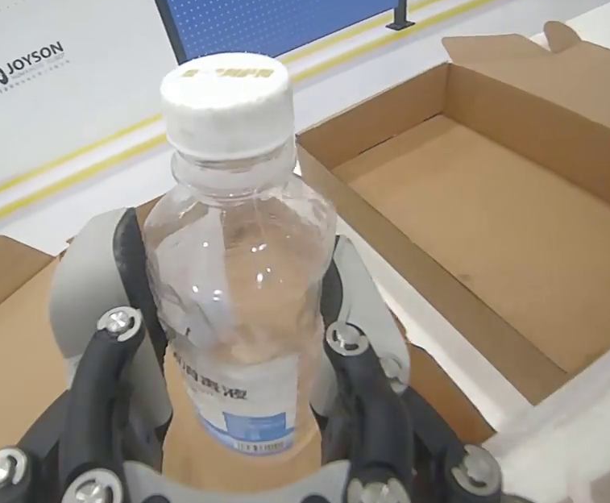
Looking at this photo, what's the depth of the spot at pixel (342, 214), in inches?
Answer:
16.2 inches.
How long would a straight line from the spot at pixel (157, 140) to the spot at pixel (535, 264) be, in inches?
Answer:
81.7 inches.
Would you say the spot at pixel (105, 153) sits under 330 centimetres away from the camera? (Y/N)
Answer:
Y.
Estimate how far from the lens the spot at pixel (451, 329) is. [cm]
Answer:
33.3 centimetres.
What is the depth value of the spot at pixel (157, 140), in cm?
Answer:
205.4 centimetres.
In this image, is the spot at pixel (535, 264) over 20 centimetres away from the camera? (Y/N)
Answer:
Y.
